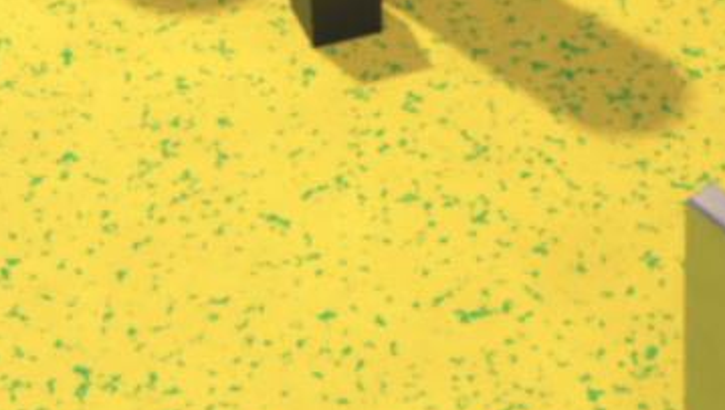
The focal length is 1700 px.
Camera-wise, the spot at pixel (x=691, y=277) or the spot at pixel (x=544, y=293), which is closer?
spot at pixel (x=691, y=277)
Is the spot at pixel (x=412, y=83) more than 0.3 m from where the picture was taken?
yes
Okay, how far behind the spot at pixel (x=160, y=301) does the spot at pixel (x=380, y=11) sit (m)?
0.097
